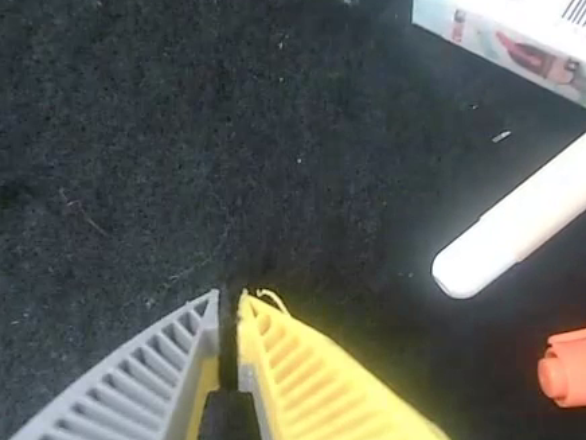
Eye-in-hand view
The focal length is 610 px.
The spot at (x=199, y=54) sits 6.3 inches from the camera.
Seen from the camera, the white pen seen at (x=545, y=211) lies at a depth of 5.6 inches.
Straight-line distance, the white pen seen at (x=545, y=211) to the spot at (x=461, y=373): 1.7 inches.
